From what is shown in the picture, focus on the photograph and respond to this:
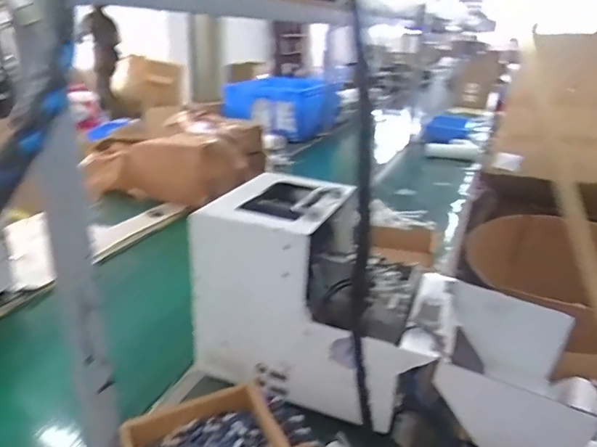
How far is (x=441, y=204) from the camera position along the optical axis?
6.184ft

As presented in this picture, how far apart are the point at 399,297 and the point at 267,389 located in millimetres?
239

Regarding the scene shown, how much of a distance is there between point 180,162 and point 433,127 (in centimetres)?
141.6

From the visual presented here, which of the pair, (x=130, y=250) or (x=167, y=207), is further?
(x=167, y=207)

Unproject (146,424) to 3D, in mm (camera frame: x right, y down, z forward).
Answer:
(-183, 243, 570)

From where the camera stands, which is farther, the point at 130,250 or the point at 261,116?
the point at 261,116

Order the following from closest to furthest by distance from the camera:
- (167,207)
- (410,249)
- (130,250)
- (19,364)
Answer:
1. (19,364)
2. (410,249)
3. (130,250)
4. (167,207)

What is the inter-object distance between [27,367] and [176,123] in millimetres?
821

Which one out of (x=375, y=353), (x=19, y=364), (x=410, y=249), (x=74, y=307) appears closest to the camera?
(x=74, y=307)

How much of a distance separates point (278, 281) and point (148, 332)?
0.821 meters

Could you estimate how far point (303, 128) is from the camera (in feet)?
7.105

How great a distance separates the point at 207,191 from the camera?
4.468ft

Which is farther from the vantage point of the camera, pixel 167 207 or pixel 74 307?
pixel 167 207

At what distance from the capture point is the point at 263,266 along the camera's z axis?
618 millimetres

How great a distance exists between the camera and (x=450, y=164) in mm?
2139

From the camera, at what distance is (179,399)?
0.704 meters

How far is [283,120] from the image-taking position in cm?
217.1

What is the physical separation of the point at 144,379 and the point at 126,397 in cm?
6.7

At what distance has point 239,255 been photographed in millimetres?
625

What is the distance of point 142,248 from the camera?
1.249 metres

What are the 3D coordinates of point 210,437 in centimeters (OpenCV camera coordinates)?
(-10.5, 25.7, 56.9)

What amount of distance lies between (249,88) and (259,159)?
74.3 cm

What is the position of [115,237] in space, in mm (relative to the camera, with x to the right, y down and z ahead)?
(-483, 37, 1245)
